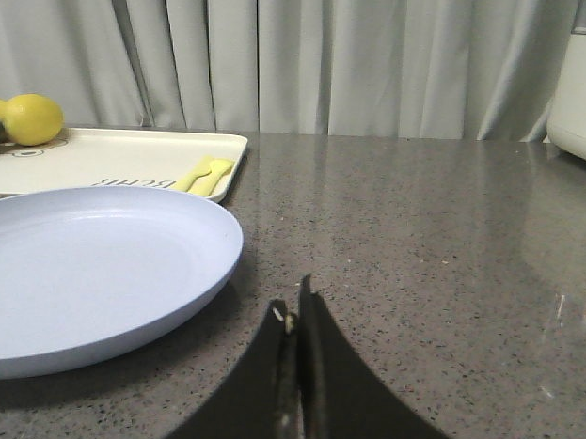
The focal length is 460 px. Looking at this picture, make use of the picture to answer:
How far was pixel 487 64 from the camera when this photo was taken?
2.273 feet

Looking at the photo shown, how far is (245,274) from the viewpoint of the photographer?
0.33 metres

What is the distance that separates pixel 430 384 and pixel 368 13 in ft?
1.88

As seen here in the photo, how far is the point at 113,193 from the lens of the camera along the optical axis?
1.304 feet

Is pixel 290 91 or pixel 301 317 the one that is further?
pixel 290 91

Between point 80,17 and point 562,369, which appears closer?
point 562,369

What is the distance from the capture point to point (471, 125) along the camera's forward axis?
2.409 feet

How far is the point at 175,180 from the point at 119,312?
0.25m

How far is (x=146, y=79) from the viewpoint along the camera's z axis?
0.72m

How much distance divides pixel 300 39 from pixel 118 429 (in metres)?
0.63

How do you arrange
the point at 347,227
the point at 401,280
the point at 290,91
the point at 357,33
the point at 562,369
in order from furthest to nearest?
the point at 290,91, the point at 357,33, the point at 347,227, the point at 401,280, the point at 562,369

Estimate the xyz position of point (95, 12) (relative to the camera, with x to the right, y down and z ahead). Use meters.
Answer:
(-0.293, -0.307, 0.682)

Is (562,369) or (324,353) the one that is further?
(562,369)

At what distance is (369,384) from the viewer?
3.02 inches

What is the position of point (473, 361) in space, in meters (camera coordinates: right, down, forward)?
(0.097, 0.076, 0.254)

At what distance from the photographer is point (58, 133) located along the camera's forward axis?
0.65 metres

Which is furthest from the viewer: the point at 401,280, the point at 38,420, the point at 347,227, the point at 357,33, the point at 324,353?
the point at 357,33

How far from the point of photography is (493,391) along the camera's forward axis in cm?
23.4

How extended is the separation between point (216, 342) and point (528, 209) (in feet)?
1.16

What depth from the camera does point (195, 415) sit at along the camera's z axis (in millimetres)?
69

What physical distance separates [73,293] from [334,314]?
0.17 metres

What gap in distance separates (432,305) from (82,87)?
66.5 cm

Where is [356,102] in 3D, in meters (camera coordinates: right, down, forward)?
(0.099, -0.183, 0.724)
